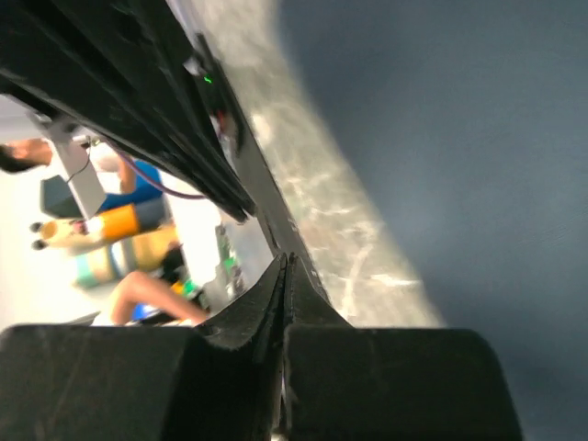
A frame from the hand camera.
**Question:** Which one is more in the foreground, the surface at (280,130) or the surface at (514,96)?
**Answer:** the surface at (514,96)

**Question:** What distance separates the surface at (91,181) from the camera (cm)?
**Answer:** around 108.8 centimeters

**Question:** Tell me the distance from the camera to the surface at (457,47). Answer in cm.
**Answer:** around 13.1 centimeters

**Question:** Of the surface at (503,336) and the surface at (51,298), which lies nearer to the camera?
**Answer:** the surface at (503,336)

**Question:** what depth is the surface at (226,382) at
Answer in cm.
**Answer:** around 5.0 centimeters

